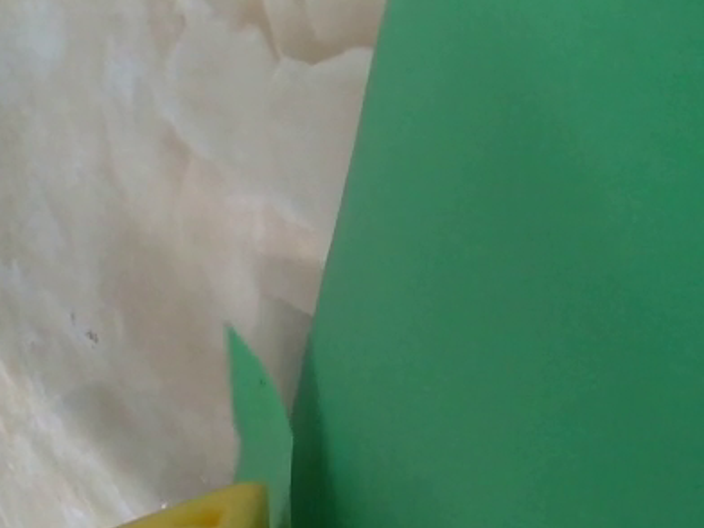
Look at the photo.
- What's farther from the viewpoint: point x=124, y=482 or point x=302, y=352?
- Point x=124, y=482.
- Find the distance between point x=503, y=351 and the camera.
- 97 millimetres.
- Looking at this photo, what's the depth of point x=658, y=45?
- 77 millimetres.
- How far is point x=236, y=329 from me, looking through this camera?
- 149 millimetres.
- how far away is point x=688, y=164 from the camera in this shot
- 78 millimetres.
- Measure how far point x=291, y=69 and point x=302, y=352 are from each other.
- 53 millimetres.
